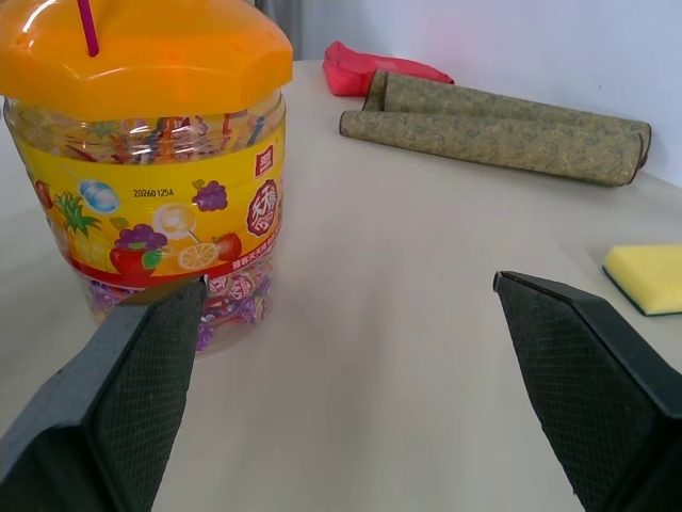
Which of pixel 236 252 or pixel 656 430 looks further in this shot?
pixel 236 252

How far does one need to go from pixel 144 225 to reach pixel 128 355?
13.9cm

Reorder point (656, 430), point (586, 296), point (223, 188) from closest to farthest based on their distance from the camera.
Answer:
1. point (656, 430)
2. point (586, 296)
3. point (223, 188)

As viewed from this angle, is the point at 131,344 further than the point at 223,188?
No

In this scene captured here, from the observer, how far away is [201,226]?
20.1cm

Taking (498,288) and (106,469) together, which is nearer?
(106,469)

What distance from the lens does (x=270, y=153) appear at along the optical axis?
0.20 metres

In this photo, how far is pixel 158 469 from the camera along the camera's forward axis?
0.07 m

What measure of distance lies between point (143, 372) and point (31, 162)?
0.16 metres

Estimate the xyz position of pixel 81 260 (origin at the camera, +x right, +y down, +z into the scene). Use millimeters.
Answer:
(-124, 4, 206)

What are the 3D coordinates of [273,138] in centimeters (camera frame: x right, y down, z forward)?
(-2.9, -5.5, 20.2)

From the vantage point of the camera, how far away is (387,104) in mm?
554

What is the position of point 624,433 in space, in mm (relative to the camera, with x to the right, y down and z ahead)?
(42, 27, 61)

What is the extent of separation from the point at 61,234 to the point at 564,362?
213 mm

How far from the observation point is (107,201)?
17.7 centimetres

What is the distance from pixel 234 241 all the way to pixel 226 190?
33 millimetres

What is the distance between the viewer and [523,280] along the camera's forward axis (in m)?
0.09

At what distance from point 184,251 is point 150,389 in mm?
145

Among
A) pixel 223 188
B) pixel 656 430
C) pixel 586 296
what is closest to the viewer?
pixel 656 430

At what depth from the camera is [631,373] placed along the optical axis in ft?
0.20

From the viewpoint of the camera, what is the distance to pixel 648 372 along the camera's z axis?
6.0 cm

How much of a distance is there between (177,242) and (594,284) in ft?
1.04

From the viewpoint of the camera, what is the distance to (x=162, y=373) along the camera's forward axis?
0.244ft
